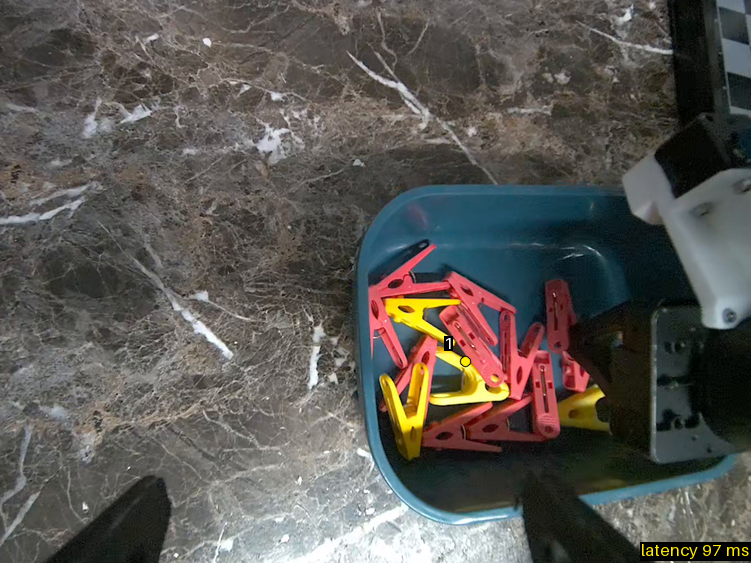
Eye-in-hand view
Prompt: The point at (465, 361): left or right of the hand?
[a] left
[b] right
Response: [b]

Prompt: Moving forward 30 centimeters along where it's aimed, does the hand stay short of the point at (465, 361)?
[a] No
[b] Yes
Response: [a]

